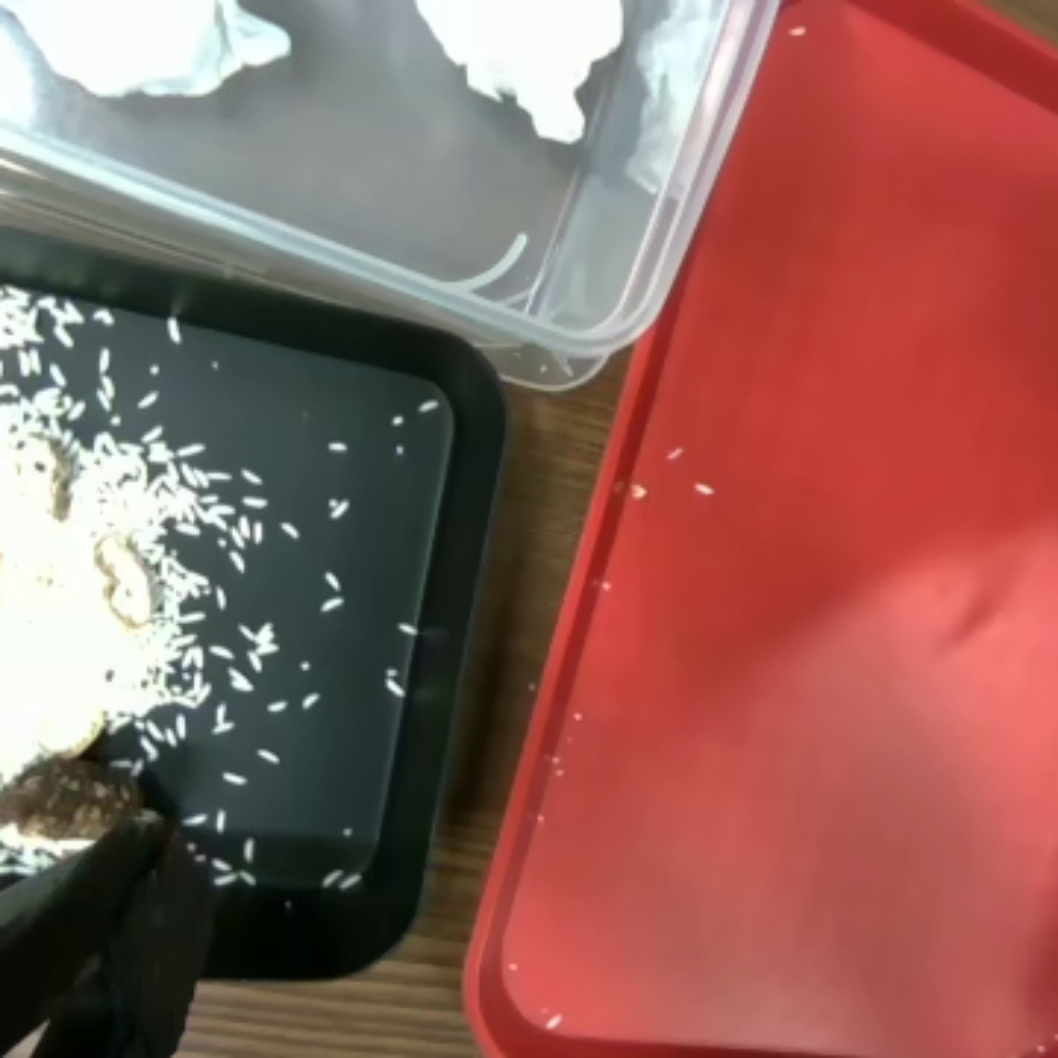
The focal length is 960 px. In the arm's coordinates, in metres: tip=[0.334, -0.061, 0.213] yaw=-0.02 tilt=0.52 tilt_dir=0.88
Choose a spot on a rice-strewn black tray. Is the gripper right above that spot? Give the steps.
Rice-strewn black tray: at (298, 371)
Going straight down, the gripper lands at: (425, 599)
Error right in the picture ~ -0.037 m
Error up in the picture ~ 0.069 m
Picture right, in the arm's axes = (cos(yaw), sin(yaw)) = (cos(-0.02), sin(-0.02)) = (1.000, -0.020)
Picture up, in the arm's axes = (-sin(yaw), cos(yaw)) = (0.020, 1.000)
Move = error right * picture right + error up * picture up = -0.037 * (1.000, -0.020) + 0.069 * (0.020, 1.000) = (-0.036, 0.070) m
Target = tip + move = (0.334, -0.061) + (-0.036, 0.070) = (0.298, 0.009) m
Distance to move = sqrt((-0.036)**2 + 0.070**2) = 0.079 m
Lined up (within 0.02 m)? 0.079 >= 0.02, so no
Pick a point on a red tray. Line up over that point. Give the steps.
Red tray: at (886, 680)
Going straight down, the gripper lands at: (425, 599)
Error right in the picture ~ 0.173 m
Error up in the picture ~ -0.039 m
Picture right, in the arm's axes = (cos(yaw), sin(yaw)) = (cos(-0.02), sin(-0.02)) = (1.000, -0.020)
Picture up, in the arm's axes = (-sin(yaw), cos(yaw)) = (0.020, 1.000)
Move = error right * picture right + error up * picture up = 0.173 * (1.000, -0.020) + (-0.039) * (0.020, 1.000) = (0.172, -0.042) m
Target = tip + move = (0.334, -0.061) + (0.172, -0.042) = (0.506, -0.103) m
Distance to move = sqrt(0.172**2 + (-0.042)**2) = 0.177 m
Lined up before the move (within 0.02 m)? 0.177 >= 0.02, so no
